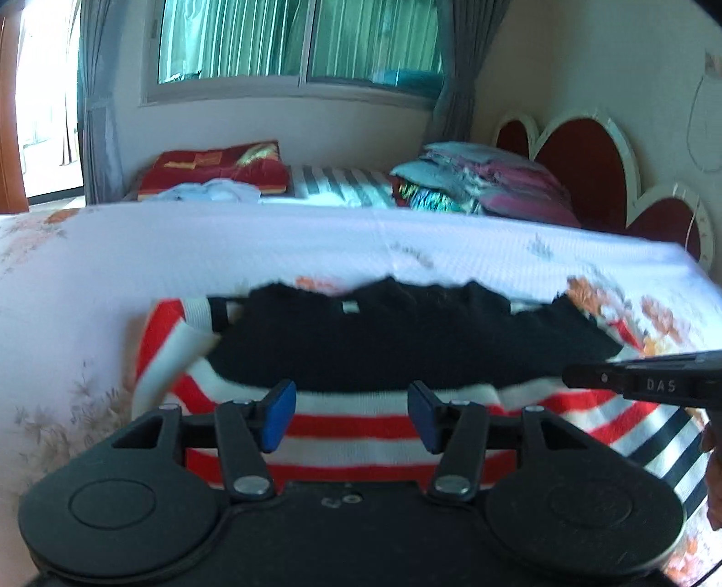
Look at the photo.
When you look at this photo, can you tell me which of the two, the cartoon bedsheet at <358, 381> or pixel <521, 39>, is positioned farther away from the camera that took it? I can't see the cartoon bedsheet here.
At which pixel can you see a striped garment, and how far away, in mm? <384, 425>, 181 mm
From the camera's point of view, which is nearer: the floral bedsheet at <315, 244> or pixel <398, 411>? Pixel <398, 411>.
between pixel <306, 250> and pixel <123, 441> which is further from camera Pixel <306, 250>.
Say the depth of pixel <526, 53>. 1426 mm.
